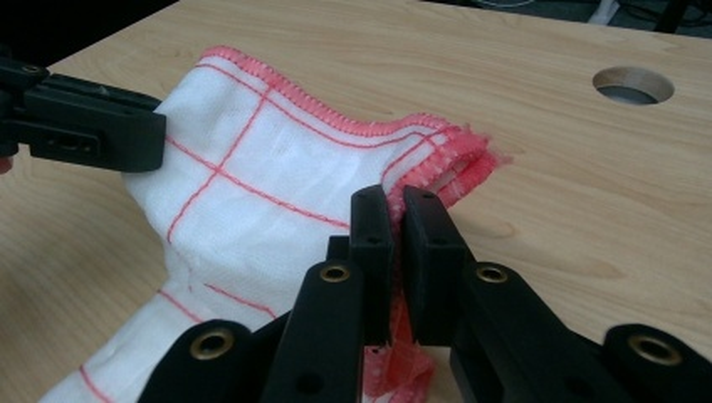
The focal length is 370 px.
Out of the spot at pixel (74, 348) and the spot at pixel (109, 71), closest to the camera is the spot at pixel (74, 348).
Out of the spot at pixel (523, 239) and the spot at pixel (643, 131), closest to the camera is the spot at pixel (523, 239).
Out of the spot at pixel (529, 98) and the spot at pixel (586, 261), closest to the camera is the spot at pixel (586, 261).
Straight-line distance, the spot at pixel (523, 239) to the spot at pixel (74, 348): 24.1 cm.
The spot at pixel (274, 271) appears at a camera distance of 11.0 cm.
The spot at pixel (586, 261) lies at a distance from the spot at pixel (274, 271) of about 15.7 cm.
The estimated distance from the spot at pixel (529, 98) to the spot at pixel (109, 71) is 42.5 cm.
